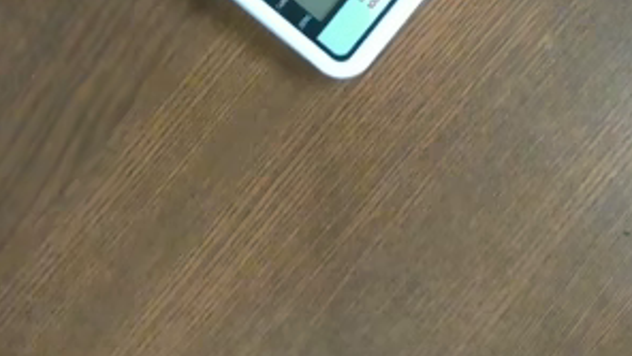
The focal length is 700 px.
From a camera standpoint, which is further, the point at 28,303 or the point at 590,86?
the point at 28,303

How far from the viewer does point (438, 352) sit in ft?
0.91

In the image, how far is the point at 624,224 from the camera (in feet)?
0.88

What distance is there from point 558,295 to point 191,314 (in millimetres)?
148

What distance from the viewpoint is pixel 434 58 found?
274 millimetres

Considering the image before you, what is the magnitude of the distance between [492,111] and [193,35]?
0.12 metres

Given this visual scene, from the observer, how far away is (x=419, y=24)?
0.28m

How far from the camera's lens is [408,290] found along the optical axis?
27.7 centimetres

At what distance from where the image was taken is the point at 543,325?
27.3 centimetres

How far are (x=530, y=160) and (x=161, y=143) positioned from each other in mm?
147

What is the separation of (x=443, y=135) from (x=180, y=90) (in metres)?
0.10

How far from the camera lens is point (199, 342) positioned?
0.935ft

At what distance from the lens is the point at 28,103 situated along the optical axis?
0.29m

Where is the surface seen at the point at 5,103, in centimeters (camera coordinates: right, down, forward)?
(-12.0, -2.9, 29.0)

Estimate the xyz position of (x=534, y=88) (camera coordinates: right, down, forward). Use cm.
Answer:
(8.8, -3.6, 27.1)

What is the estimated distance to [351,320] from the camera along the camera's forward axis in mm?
280

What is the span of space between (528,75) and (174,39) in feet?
0.46

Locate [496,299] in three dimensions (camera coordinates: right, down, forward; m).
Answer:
(0.073, 0.049, 0.274)

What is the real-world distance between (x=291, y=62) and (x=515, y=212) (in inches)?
4.24
